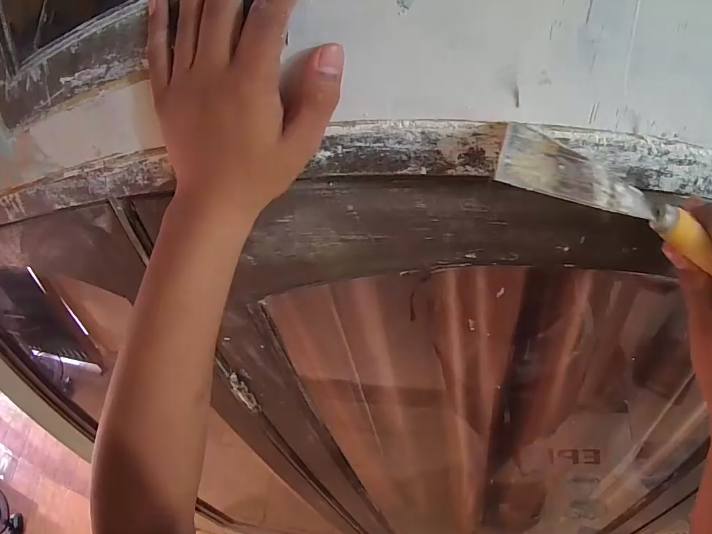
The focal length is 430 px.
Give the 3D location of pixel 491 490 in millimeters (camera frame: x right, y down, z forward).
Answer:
(486, 841, 1414)

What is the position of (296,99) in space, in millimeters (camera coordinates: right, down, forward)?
(-33, -86, 211)

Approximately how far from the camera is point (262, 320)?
0.422m

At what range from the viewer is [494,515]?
1492 mm

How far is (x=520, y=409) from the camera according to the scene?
3.268ft

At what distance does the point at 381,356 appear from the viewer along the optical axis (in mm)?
807

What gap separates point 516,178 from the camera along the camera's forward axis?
0.178m

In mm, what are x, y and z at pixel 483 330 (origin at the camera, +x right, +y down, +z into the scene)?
(210, 105, 687)

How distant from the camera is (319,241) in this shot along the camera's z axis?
321 millimetres

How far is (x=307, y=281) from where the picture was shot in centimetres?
35.4

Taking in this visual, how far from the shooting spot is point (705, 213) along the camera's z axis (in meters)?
0.171

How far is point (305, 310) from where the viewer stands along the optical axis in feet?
2.416
